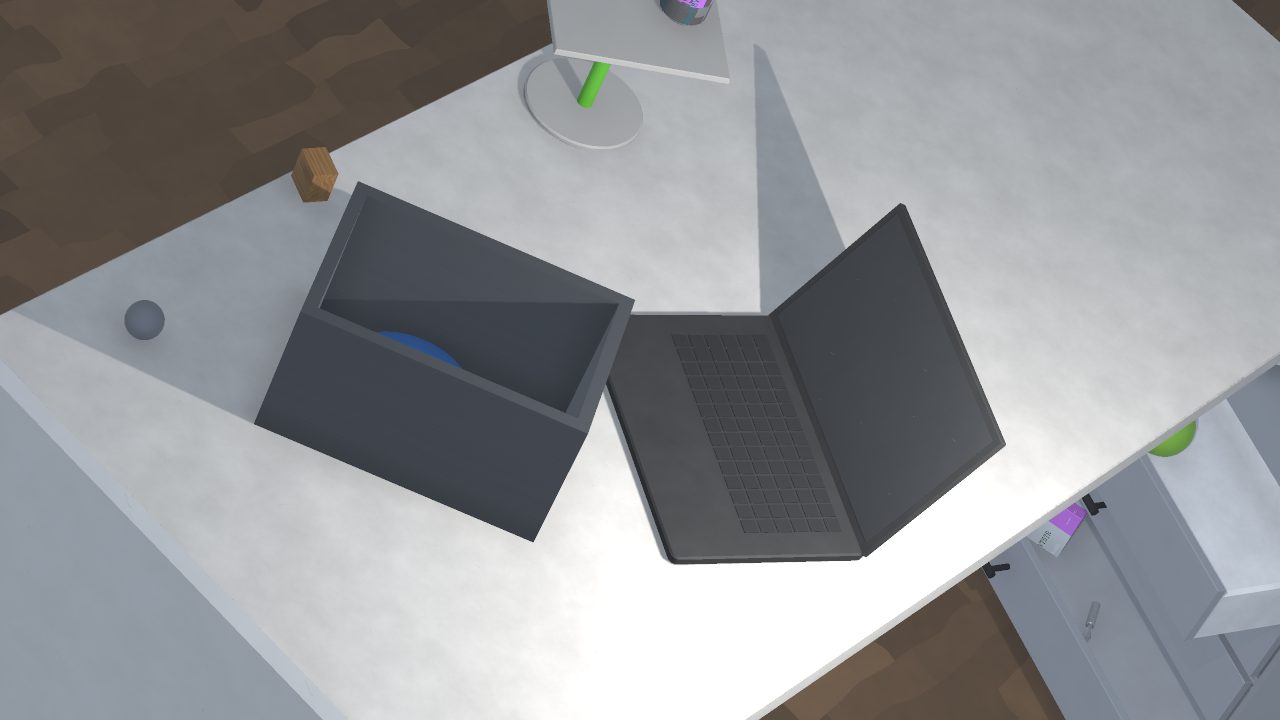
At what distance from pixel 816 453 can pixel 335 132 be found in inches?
53.88

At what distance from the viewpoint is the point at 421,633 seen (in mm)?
4036

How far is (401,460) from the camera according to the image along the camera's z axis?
4.13m

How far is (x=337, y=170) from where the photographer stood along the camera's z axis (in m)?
4.42

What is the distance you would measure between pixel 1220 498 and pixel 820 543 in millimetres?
875

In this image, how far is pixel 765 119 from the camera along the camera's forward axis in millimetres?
4701

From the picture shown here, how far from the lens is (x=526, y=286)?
4192 millimetres

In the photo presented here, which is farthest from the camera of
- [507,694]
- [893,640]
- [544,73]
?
[893,640]

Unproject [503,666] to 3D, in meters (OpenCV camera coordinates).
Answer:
(-0.131, 0.295, 4.044)

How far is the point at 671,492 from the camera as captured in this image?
4.25m

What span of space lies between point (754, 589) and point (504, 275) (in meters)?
0.40

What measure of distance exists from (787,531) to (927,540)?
6.57 inches

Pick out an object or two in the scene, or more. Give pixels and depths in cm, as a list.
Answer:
- ball (144, 320): 413.8 cm

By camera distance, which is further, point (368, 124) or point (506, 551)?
point (368, 124)

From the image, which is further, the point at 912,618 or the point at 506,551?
the point at 912,618

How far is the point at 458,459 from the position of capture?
410.9 centimetres

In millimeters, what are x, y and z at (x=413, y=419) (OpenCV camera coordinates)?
(-220, 58, 4087)

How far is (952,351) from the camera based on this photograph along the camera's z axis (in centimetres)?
427.8
